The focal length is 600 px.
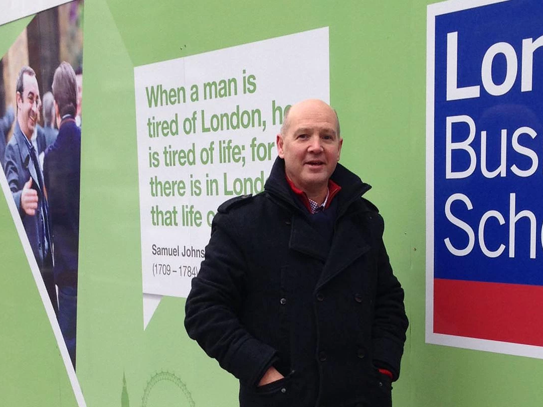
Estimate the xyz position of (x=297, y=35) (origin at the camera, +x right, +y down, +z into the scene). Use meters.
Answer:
(0.10, -0.61, 2.17)

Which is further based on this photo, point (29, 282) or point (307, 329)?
point (29, 282)

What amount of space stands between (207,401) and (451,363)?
1.13 metres

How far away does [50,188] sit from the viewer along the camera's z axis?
3203 mm

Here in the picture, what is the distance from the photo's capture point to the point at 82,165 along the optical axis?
9.83 feet

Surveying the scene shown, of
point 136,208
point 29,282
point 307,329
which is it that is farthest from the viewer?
point 29,282

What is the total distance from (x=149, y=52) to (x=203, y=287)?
150 cm

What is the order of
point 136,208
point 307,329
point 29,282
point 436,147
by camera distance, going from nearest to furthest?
point 307,329
point 436,147
point 136,208
point 29,282

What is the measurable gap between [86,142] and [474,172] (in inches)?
76.3

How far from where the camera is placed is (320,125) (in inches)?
59.9

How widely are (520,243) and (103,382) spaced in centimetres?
218

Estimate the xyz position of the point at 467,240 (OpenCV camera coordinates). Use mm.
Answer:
(603, 115, 1820)

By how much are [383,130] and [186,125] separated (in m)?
0.93

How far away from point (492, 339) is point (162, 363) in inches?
60.3

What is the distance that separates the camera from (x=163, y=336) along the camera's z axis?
8.90 ft

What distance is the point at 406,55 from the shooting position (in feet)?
6.21

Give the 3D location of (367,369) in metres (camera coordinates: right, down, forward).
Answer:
(0.25, 0.43, 1.53)

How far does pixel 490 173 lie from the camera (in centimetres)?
176

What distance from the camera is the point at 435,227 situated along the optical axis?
1.89 meters

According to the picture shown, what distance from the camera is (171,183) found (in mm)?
2623

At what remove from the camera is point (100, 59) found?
9.41 feet

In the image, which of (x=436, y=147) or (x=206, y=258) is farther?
(x=436, y=147)
